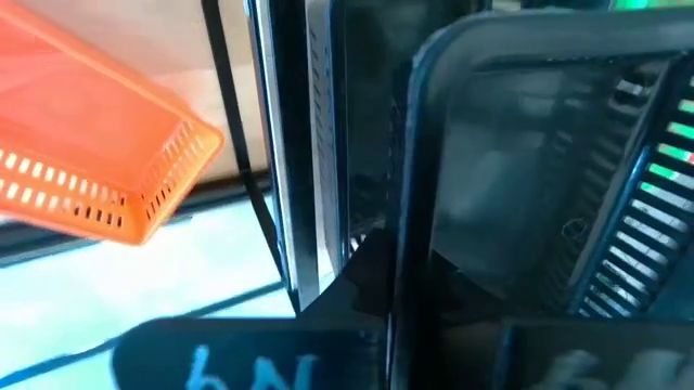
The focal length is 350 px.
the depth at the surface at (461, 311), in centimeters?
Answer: Roughly 6.1 centimetres from the viewpoint.
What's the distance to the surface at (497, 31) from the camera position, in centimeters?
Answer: That's 6.7 centimetres.
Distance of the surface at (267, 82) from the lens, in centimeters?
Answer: The surface at (267, 82) sits about 11.6 centimetres away.
